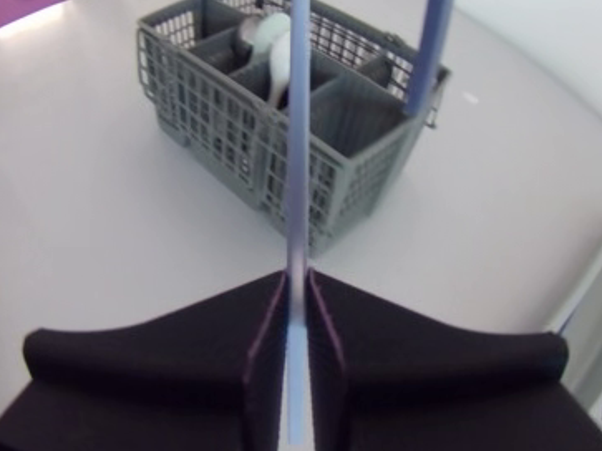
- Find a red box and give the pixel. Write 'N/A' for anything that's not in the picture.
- N/A
- Which of these is closer to the viewer: point 252,88 or point 287,5?
- point 252,88
- What's the distance to point 257,143 from the camera position, in centimetres?
- 24.0 centimeters
- Say the depth of the basket at pixel 221,120. Use centimetres. Write 'N/A' for anything that's not in the picture.
- 25.5 centimeters
